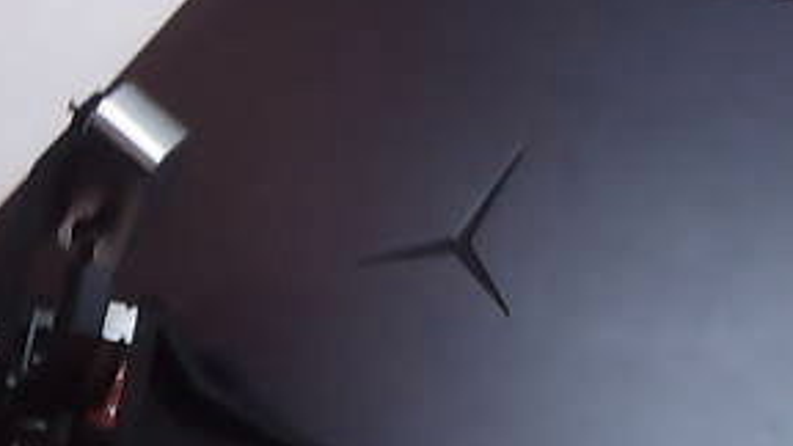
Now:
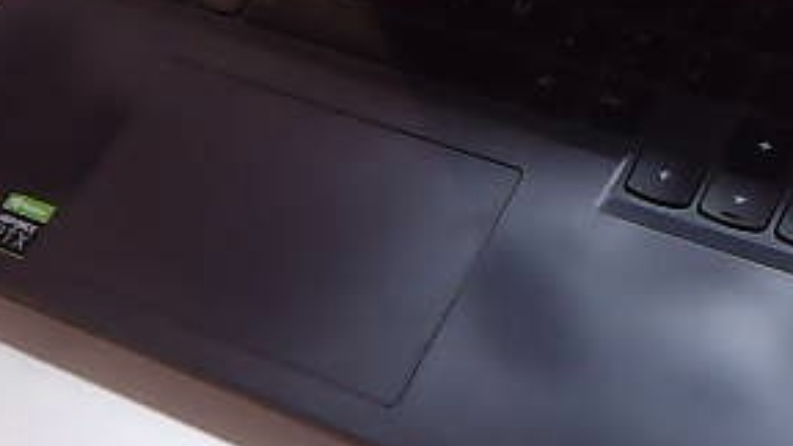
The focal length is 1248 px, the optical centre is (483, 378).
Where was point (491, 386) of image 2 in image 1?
[489, 431]
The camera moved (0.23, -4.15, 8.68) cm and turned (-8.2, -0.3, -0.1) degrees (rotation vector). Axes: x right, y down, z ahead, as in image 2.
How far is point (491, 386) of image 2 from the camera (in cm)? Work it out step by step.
Match in image 1: (489, 431)
Lens distortion: small
Corrected for the turn = (489, 431) rotated by (8.2, 0.3, 0.1) degrees = (496, 252)
Shift in y = 252 - 386 = -134 px
Pixels from centre = 252 - 378 = -126 px
Depth = (focal length * move down - pixels from centre * move ahead) / shift = (1248 * (-4.15) - (-126) * 8.68) / (-134) = (-5179.2 - (-1093.68)) / (-134) = -4085.52 / (-134) = 30.5 cm
